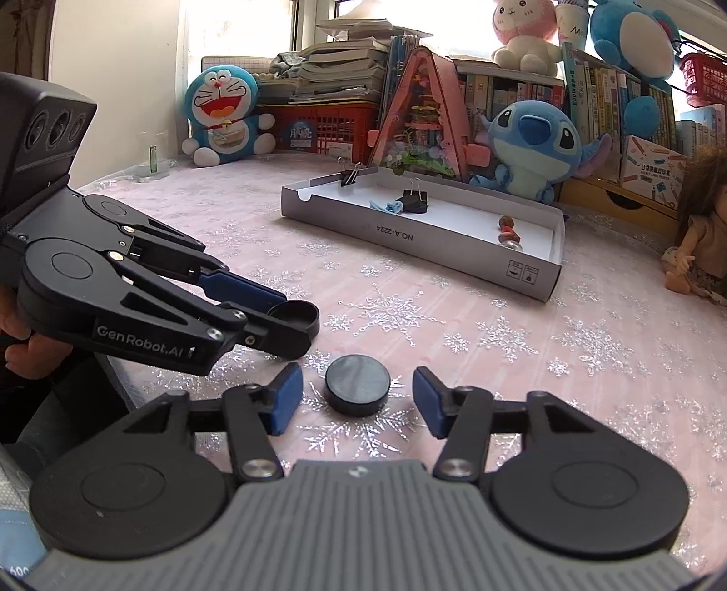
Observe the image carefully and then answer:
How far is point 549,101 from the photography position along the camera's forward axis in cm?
46.6

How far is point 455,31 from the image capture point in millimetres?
618

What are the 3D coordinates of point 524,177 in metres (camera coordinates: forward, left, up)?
(0.433, -0.239, 0.163)

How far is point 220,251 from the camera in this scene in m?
0.306

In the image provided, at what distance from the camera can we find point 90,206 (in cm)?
14.5

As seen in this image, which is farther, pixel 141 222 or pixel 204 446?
pixel 141 222

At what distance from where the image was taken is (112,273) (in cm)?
10.8

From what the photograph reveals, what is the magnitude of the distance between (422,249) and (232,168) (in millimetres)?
506

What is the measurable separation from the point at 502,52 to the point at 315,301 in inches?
24.15

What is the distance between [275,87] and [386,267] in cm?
63.6

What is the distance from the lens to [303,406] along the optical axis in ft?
0.527

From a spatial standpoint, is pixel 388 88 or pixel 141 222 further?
pixel 388 88

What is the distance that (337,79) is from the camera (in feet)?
1.999

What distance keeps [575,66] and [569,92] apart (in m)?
0.063

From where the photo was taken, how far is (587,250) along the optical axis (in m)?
0.373

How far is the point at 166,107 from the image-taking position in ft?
1.963

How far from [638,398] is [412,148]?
490 millimetres

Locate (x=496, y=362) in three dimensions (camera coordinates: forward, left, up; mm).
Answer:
(197, -86, -45)

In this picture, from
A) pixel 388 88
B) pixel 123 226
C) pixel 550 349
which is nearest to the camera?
pixel 123 226

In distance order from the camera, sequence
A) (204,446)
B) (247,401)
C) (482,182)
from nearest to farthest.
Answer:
1. (247,401)
2. (204,446)
3. (482,182)

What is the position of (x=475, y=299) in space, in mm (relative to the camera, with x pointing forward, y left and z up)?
(257, -92, -8)

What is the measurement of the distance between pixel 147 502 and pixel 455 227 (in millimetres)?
395
